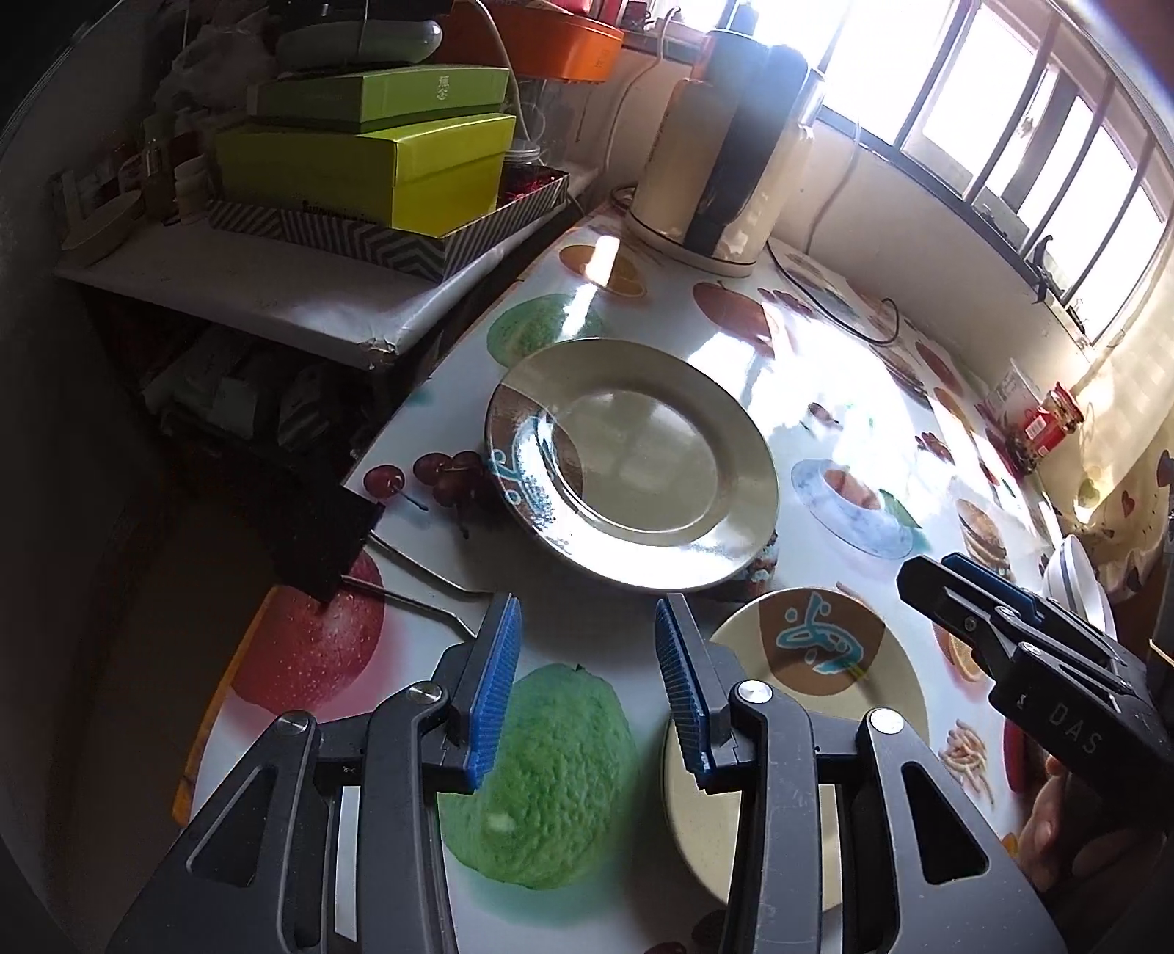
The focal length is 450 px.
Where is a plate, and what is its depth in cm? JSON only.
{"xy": [621, 455], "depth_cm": 21.8}
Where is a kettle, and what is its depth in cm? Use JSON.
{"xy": [731, 147], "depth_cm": 23.8}
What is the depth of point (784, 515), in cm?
23.3
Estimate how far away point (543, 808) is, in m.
0.134
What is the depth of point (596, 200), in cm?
50.9
